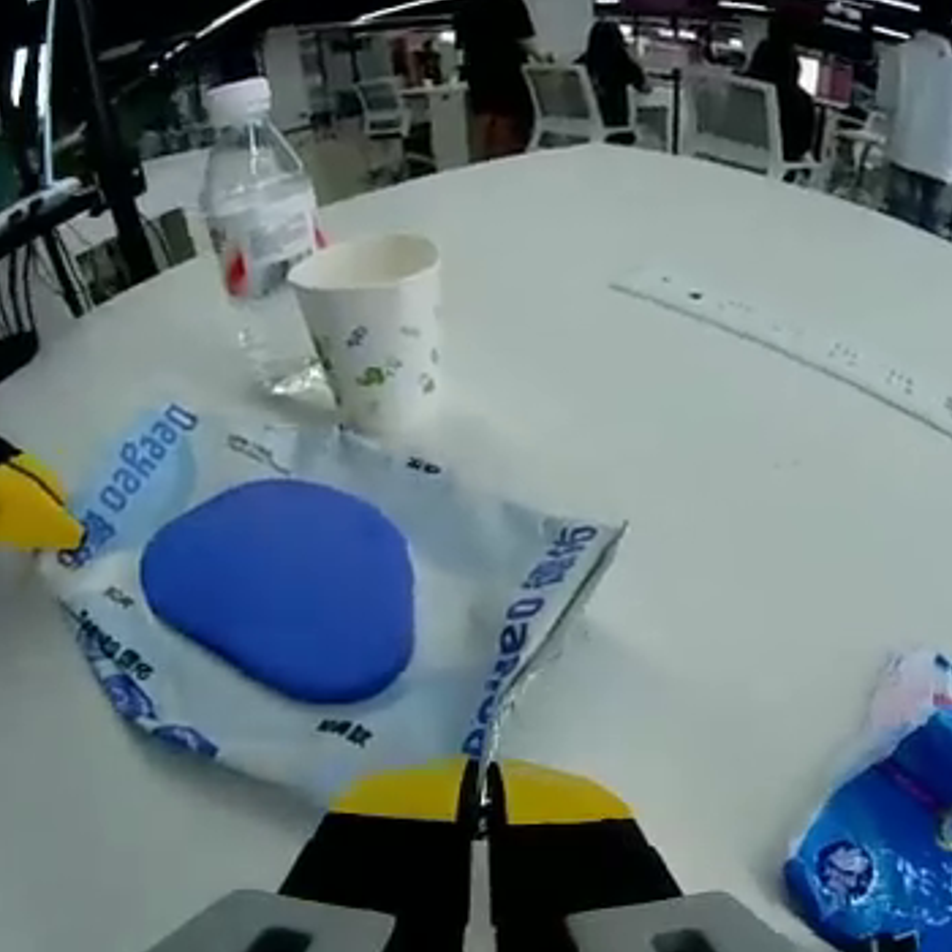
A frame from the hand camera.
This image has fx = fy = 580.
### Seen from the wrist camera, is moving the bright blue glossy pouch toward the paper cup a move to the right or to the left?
Left

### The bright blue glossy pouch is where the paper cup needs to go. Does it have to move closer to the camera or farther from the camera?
Closer

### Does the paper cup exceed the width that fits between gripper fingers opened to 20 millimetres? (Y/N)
Y

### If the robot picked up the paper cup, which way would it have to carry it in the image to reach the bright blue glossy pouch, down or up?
Down

